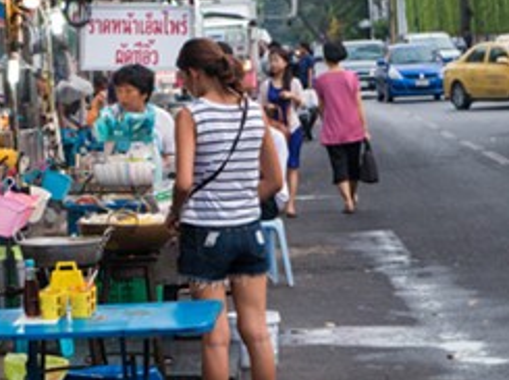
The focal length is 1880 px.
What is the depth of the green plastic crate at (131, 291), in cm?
1047.7
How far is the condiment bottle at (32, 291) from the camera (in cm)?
760.9
